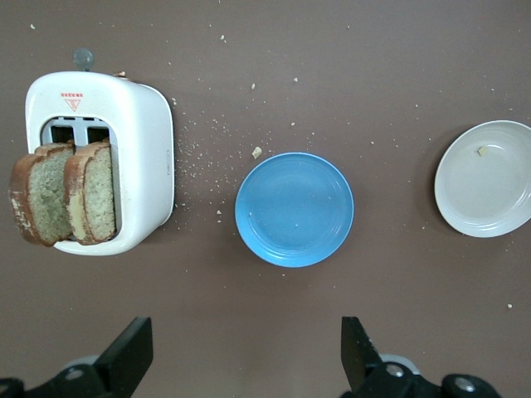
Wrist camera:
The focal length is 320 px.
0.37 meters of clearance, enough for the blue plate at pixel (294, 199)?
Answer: Yes
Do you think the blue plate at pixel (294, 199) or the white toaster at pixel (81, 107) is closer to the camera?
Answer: white toaster
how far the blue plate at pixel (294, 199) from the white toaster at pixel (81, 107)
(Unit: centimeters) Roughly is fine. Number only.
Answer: 33
